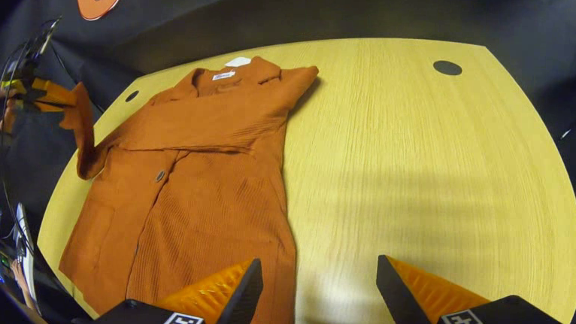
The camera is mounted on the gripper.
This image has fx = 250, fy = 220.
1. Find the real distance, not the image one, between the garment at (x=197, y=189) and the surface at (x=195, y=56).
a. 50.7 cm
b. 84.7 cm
a
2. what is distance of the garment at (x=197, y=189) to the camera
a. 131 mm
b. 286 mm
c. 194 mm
b
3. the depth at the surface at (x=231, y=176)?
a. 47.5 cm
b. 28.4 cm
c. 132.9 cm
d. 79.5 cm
b
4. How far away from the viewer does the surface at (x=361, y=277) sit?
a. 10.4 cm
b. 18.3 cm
b
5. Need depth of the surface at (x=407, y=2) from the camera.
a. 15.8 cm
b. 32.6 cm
b
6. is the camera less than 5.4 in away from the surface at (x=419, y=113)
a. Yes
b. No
b
